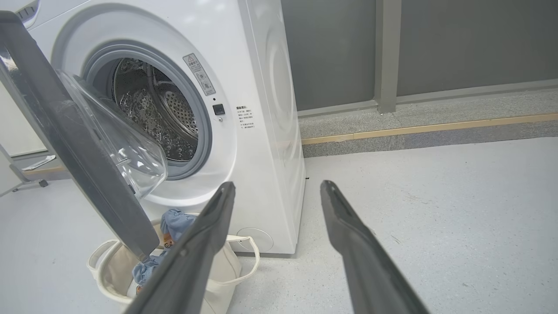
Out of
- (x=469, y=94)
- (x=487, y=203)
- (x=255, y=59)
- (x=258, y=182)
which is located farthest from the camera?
(x=469, y=94)

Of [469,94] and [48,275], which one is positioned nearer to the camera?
[48,275]

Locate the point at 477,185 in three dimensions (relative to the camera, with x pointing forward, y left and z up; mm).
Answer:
(766, -742, -109)

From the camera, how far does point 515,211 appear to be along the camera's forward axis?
635 mm

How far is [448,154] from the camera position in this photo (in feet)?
3.158

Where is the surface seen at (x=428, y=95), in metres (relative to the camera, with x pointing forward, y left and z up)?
(1.154, -0.833, 0.331)

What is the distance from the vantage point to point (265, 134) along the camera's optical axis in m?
0.461

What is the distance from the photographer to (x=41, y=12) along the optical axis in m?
0.390

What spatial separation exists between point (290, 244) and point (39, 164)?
2.305 metres

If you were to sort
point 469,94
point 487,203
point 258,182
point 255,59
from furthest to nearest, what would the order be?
point 469,94
point 487,203
point 258,182
point 255,59

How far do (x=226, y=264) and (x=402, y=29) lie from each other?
1266mm

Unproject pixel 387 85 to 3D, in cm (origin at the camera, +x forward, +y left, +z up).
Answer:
(112.0, -58.5, 37.3)

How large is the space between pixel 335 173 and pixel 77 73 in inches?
37.48

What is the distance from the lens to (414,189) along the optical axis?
815mm

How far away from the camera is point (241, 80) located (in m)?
0.413

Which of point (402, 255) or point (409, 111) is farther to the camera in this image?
point (409, 111)

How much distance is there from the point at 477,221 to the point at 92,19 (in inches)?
43.72

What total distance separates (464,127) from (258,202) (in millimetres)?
1038

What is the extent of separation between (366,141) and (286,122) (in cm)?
61.2

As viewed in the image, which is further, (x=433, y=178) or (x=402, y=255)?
(x=433, y=178)

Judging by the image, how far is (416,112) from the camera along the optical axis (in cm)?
111.5

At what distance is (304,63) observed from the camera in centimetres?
122.6

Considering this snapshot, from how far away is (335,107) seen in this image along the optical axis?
51.49 inches
